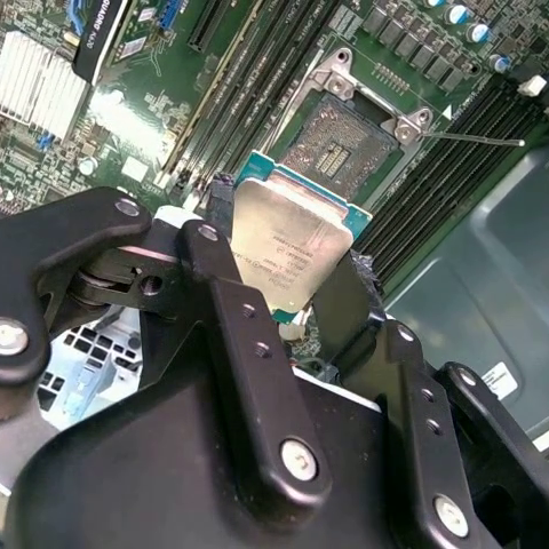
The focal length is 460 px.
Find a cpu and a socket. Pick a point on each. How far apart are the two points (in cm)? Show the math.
Cpu: at (289, 240), depth ≈ 14.7 cm
Socket: at (355, 136), depth ≈ 25.4 cm
Difference across the image ≈ 8.1 cm
Depth difference = 25.4 − 14.7 = 10.7 cm
Straight-line distance = √(difference across the image² + depth difference²) = √(8.1² + 10.7²) = 13.4 cm
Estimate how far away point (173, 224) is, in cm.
11.7
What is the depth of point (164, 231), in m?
0.112
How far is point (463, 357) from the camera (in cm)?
22.8
